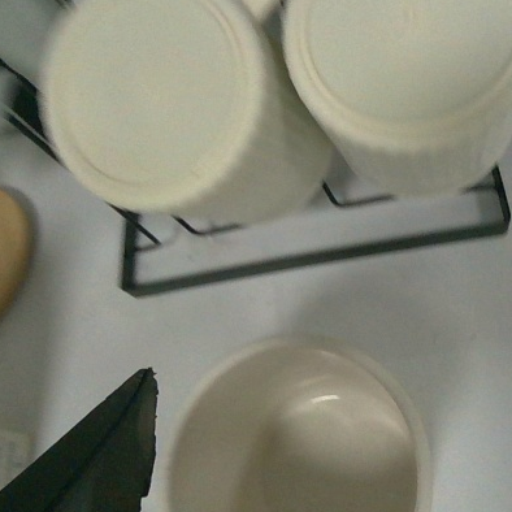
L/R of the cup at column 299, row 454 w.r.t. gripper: Left.
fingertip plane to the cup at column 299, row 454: 10 centimetres.
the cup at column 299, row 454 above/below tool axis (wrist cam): Down: 14 centimetres.
